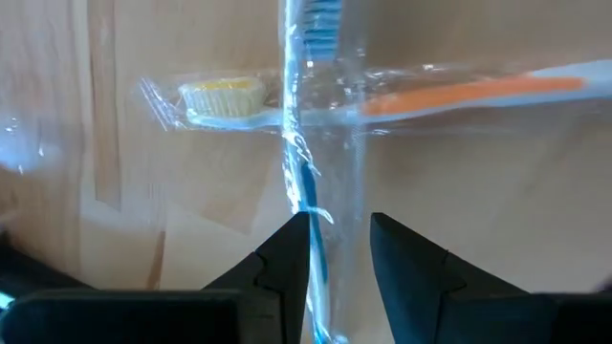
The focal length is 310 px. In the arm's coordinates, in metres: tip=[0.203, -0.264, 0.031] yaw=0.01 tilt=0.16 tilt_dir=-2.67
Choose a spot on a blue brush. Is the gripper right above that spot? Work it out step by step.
Blue brush: at (306, 182)
Where the gripper would land: (341, 193)
Gap right in the picture: about -0.015 m
Gap up in the picture: about 0.006 m
Picture right, in the arm's axes = (cos(yaw), sin(yaw)) = (cos(0.01), sin(0.01)) = (1.000, 0.010)
Picture up, in the arm's axes = (-sin(yaw), cos(yaw)) = (-0.010, 1.000)
Move = gap right * picture right + gap up * picture up = -0.015 * (1.000, 0.010) + 0.006 * (-0.010, 1.000) = (-0.015, 0.006) m
New position = tip + move = (0.203, -0.264) + (-0.015, 0.006) = (0.188, -0.258) m
Distance to move = sqrt((-0.015)^2 + 0.006^2) = 0.016 m
Lined up (within 0.02 m)? 0.016 < 0.02, so yes
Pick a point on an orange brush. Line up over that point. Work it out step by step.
Orange brush: at (459, 91)
Where the gripper would land: (341, 193)
Gap right in the picture: about 0.038 m
Gap up in the picture: about 0.045 m
Picture right, in the arm's axes = (cos(yaw), sin(yaw)) = (cos(0.01), sin(0.01)) = (1.000, 0.010)
Picture up, in the arm's axes = (-sin(yaw), cos(yaw)) = (-0.010, 1.000)
Move = gap right * picture right + gap up * picture up = 0.038 * (1.000, 0.010) + 0.045 * (-0.010, 1.000) = (0.038, 0.045) m
New position = tip + move = (0.203, -0.264) + (0.038, 0.045) = (0.241, -0.219) m
Distance to move = sqrt(0.038^2 + 0.045^2) = 0.059 m
Lined up before the move (within 0.02 m)? 0.059 >= 0.02, so no
